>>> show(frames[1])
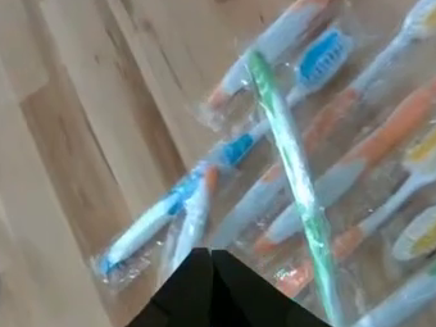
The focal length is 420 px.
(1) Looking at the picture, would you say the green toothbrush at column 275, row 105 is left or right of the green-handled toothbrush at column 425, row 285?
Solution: left
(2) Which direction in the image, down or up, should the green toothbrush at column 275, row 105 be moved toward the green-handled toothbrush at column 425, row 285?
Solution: down
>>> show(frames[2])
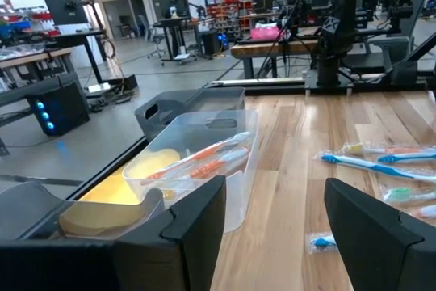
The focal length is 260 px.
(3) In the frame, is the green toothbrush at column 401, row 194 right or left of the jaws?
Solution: right
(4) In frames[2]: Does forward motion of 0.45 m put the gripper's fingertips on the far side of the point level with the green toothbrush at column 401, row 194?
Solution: Yep
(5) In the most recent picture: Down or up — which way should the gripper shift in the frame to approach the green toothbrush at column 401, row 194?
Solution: down
